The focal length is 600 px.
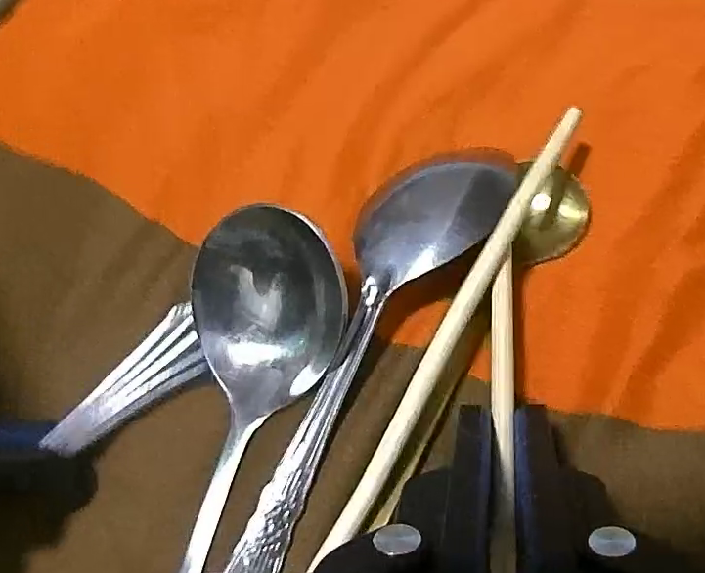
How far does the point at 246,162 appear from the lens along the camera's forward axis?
18.6 cm

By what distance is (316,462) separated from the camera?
12.8cm

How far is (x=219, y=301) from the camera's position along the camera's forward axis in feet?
0.464

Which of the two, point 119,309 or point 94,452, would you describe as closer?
point 94,452

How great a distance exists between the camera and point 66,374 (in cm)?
16.5

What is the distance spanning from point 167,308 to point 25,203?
104mm

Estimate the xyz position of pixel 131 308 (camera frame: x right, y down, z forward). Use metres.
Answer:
(-0.066, 0.007, 0.169)

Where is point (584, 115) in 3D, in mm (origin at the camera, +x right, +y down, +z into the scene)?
(66, -50, 160)

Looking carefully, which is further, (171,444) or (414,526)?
(171,444)

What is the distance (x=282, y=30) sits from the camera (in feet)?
0.722

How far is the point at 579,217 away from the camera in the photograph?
141 millimetres

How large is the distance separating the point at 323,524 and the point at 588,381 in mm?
66

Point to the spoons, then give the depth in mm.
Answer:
(270, 300), 136 mm

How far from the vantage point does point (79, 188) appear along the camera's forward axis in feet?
0.680

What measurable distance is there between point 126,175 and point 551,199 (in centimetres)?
14.4

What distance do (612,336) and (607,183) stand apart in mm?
45

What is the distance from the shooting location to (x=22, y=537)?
0.467ft
